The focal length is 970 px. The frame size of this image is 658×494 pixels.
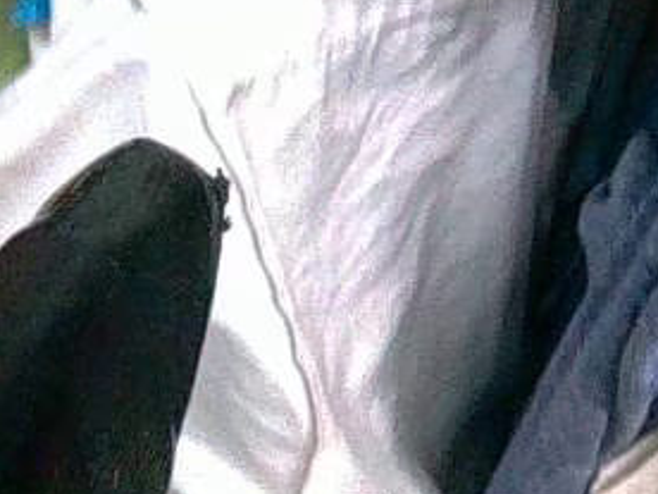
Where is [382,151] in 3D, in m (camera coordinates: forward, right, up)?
(0.322, 0.018, 0.032)

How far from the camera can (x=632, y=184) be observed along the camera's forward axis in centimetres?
28.2

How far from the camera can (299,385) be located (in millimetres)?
263

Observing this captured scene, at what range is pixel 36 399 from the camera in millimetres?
68

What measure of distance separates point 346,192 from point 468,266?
0.364ft

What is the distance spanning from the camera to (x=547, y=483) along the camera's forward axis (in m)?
0.290

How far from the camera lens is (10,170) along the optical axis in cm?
24.0

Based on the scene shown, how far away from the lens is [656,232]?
0.762 feet

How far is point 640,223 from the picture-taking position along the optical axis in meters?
0.245

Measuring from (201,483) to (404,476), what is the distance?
0.334ft

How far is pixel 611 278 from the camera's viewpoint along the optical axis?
25.4 centimetres

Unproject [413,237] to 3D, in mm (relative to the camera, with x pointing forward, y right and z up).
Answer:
(365, 33, 4)

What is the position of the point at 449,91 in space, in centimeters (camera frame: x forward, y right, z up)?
(33.5, 4.3, 5.5)

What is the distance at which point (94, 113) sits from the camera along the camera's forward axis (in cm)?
23.3

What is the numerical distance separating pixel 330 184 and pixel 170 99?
0.080 meters
